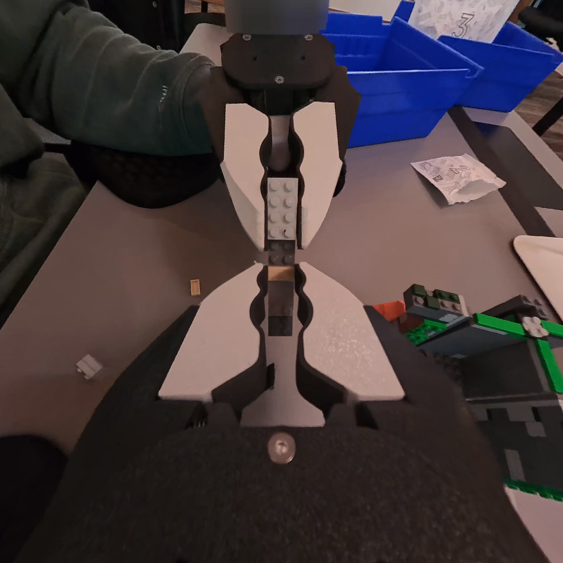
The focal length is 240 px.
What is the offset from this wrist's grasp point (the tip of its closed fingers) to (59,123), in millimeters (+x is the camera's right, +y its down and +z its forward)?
(-244, -165, 116)

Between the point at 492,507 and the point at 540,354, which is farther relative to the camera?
the point at 540,354

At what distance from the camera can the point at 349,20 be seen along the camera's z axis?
39.9 cm

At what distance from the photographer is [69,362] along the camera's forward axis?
0.175 m

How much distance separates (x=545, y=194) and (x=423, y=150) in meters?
0.209

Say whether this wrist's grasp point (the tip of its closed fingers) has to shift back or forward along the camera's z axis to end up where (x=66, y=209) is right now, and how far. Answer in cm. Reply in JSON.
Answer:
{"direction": "forward", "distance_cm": 9.6}

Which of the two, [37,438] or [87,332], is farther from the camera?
[87,332]

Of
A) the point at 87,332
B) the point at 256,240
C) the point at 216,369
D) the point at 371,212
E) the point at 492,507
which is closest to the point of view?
the point at 492,507

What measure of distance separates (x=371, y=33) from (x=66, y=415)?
0.678 m

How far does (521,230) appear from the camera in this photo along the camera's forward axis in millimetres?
331

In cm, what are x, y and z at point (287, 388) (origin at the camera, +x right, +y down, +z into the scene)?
(0.5, 8.5, 18.7)

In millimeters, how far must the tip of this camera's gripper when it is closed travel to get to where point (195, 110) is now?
196

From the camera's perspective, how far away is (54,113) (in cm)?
25.5

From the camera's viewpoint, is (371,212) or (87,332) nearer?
(87,332)

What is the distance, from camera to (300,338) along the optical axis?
8.1 cm

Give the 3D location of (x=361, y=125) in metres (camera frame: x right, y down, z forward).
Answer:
(0.116, -0.226, 0.343)

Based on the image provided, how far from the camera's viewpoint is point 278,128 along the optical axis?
0.165 metres

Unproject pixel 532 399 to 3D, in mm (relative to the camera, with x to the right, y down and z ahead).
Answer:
(156, 73, 147)

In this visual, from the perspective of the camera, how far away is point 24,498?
0.126 metres

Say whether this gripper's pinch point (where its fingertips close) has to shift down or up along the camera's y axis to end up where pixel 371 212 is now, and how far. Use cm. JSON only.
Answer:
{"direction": "up", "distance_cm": 8.1}

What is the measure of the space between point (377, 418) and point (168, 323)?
0.606ft

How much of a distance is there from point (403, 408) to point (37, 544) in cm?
7.7

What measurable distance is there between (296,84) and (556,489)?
270mm

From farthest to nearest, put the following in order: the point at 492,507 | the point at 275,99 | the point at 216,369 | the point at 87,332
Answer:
the point at 87,332
the point at 275,99
the point at 216,369
the point at 492,507

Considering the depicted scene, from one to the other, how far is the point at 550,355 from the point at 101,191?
1.352 ft

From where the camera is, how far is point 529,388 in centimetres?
15.2

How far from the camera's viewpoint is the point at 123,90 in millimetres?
236
